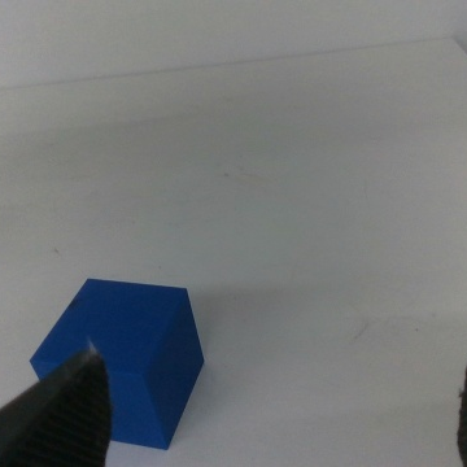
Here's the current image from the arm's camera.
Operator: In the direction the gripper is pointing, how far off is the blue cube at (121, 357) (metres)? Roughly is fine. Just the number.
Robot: 0.10
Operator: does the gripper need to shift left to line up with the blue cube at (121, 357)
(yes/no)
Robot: yes
